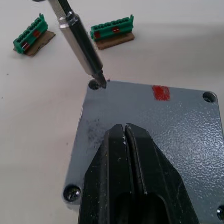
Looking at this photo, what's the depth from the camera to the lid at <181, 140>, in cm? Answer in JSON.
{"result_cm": 10.1}
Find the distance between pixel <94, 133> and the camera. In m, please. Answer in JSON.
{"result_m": 0.099}
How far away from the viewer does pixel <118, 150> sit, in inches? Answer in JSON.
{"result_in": 2.9}
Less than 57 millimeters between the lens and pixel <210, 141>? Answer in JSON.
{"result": false}
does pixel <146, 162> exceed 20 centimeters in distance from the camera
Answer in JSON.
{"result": false}
